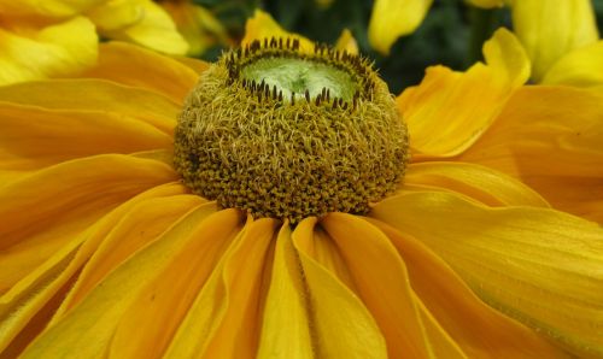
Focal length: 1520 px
Determine whether the disc floret near x=291, y=133 is wider than 1 cm. Return a boolean. True
Could you estimate how far the disc floret near x=291, y=133 is from the camera, in centimeters? Just the number. 15.1
Looking at this picture, how long is the green center tip, in centimeters? Just the number. 1.2
distance from camera to the yellow petal near x=474, y=183, in centimeters? Just the number. 15.9
What's the depth to the green center tip, in centimeters? Just the number. 15.7
